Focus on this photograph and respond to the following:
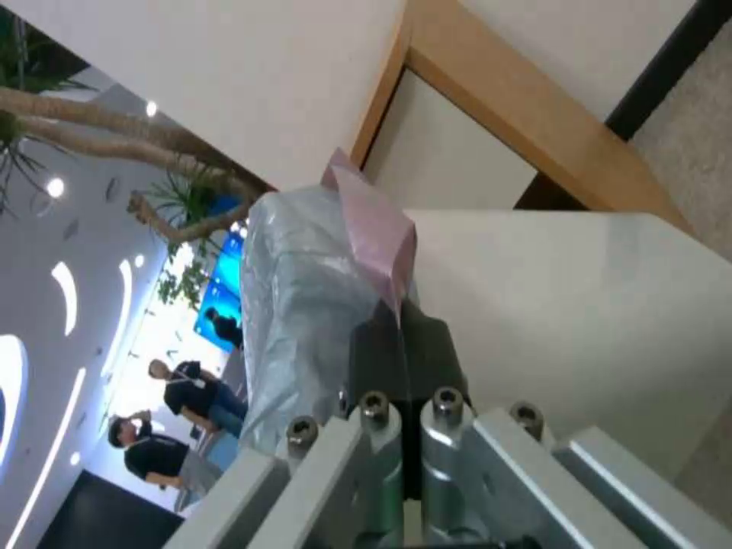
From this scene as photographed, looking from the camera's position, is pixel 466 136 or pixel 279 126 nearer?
pixel 466 136

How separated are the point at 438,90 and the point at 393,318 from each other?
26.8 centimetres

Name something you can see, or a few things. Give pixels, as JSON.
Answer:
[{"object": "pink band", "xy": [374, 221]}]

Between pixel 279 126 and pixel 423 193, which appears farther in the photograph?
pixel 279 126

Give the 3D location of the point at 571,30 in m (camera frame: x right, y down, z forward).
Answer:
(0.341, -0.309, 0.616)

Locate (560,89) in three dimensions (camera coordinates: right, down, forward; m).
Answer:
(0.328, -0.241, 0.631)

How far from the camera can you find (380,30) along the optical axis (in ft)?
2.138

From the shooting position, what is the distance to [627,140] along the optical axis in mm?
683

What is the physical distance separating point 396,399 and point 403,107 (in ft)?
0.976

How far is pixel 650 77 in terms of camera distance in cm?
63.4

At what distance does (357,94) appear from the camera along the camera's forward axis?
70.7cm

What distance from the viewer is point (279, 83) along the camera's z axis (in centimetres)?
71.8

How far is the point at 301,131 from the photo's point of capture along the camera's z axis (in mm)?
758

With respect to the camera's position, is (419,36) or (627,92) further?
(627,92)

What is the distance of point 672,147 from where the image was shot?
60.0 centimetres

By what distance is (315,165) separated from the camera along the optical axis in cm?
78.7

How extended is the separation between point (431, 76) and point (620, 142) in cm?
47.9

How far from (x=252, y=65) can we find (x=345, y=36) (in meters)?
0.189
